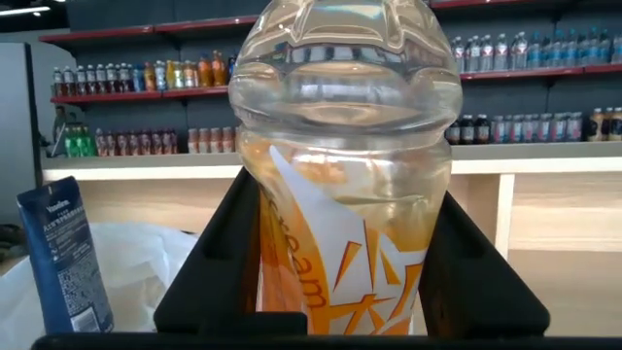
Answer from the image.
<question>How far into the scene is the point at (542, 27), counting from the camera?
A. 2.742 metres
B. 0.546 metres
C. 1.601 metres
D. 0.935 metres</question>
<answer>C</answer>
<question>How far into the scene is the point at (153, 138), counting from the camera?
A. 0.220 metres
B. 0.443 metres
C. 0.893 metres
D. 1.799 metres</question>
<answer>D</answer>
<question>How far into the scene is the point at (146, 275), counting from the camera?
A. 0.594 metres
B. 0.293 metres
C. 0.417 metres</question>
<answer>C</answer>
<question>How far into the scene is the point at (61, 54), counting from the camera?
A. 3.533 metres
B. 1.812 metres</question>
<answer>B</answer>
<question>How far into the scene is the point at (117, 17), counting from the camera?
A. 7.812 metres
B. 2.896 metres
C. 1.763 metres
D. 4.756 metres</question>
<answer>C</answer>
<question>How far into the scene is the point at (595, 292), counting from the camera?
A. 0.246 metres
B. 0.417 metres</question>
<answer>B</answer>
